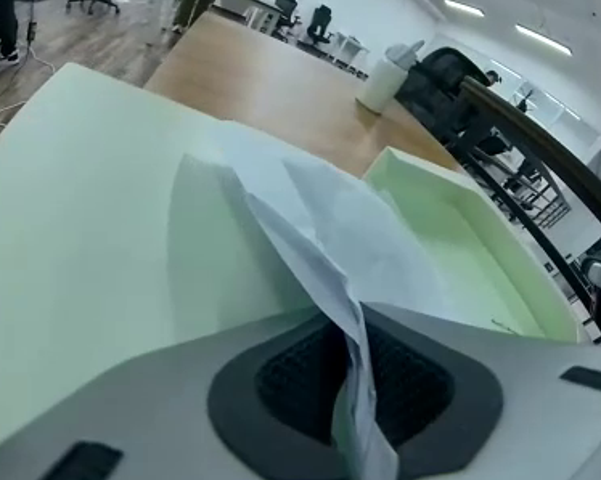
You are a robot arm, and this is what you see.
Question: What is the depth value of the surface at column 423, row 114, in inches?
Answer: 37.6 in.

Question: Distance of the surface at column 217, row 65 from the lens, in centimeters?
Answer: 31.1 cm.

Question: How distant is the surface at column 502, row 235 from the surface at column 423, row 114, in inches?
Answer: 37.5 in.

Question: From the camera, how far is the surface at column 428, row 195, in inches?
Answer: 11.3 in.

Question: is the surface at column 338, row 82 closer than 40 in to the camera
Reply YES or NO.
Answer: YES.

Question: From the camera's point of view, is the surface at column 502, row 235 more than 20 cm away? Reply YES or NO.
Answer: YES.

